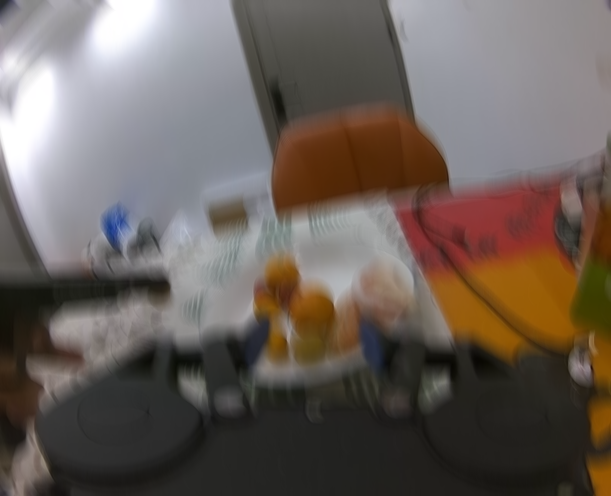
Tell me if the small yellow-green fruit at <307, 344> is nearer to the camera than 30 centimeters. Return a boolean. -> true
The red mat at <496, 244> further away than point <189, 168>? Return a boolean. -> false
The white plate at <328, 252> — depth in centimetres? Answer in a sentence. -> The white plate at <328, 252> sits about 32.9 centimeters away.
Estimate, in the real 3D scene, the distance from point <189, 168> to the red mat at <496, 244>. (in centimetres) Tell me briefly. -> Around 176.7 centimeters.
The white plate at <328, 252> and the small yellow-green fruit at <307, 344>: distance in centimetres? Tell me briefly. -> About 13.6 centimeters apart.
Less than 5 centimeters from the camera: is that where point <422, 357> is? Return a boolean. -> false
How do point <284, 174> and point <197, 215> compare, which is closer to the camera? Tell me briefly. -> Looks like point <284, 174>.
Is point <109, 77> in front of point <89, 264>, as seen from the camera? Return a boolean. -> true
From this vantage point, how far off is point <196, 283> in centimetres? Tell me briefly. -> Maybe 38.4 centimeters.
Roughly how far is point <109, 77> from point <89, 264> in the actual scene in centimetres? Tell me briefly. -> Approximately 139.2 centimeters.
